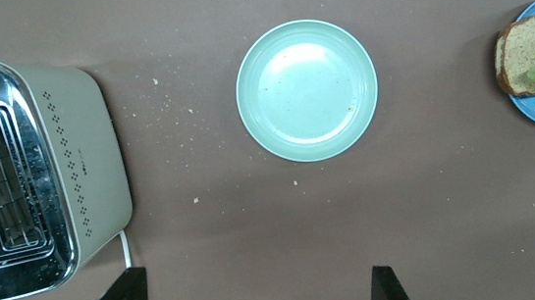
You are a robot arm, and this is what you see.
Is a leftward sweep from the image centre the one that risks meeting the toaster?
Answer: yes
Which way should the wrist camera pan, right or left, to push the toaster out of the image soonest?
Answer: right
